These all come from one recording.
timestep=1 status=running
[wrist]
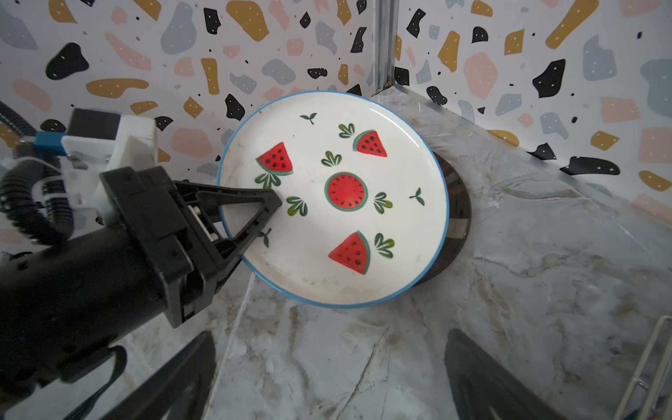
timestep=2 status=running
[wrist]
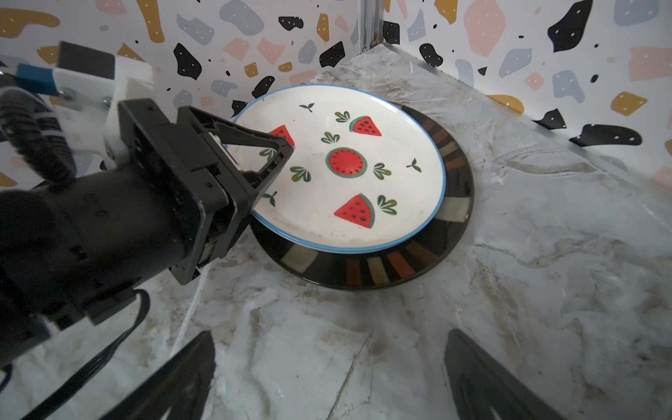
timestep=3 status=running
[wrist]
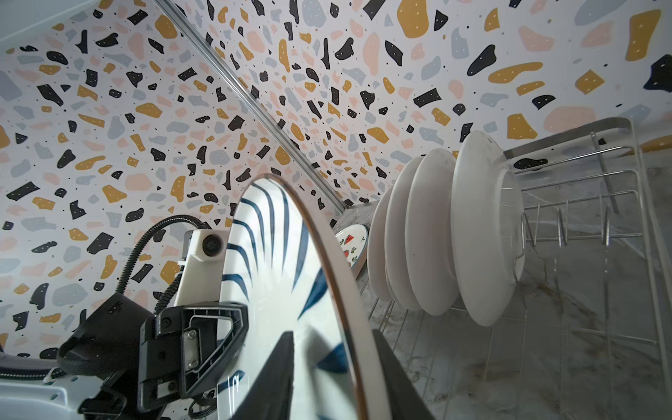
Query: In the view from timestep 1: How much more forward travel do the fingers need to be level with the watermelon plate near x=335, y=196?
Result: The watermelon plate near x=335, y=196 is 14 cm ahead.
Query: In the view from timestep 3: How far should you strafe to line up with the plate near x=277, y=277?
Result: It comes to 3 cm to the left.
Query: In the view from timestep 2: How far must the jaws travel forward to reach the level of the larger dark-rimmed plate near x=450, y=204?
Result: Something like 13 cm.
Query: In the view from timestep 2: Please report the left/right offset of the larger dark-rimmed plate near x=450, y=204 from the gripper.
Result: Maybe 11 cm to the right.
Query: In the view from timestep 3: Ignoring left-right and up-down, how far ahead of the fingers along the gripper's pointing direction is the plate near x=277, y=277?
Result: 5 cm in the pointing direction.
